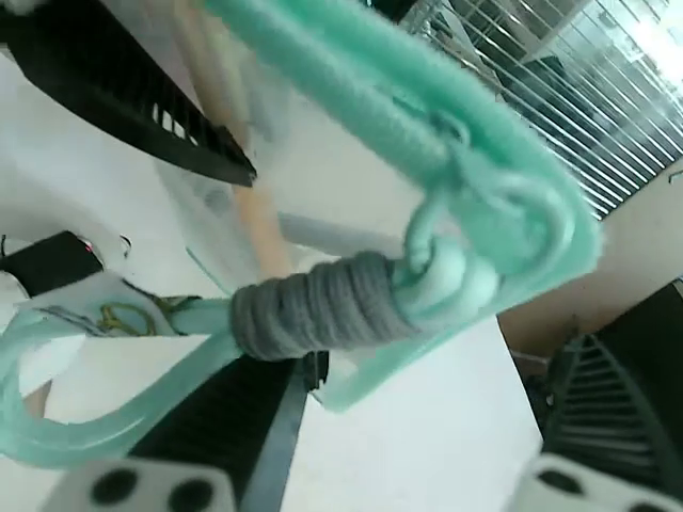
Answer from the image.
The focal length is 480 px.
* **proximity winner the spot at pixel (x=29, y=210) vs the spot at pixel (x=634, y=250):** The spot at pixel (x=29, y=210).
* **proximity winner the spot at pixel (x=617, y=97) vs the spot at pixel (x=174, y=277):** The spot at pixel (x=174, y=277).
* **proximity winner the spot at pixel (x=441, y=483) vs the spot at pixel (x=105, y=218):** The spot at pixel (x=105, y=218).
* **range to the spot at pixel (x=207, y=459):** 81 mm.
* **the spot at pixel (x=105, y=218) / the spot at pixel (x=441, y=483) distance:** 363 mm.
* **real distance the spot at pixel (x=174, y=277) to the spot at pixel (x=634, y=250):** 1293 mm.
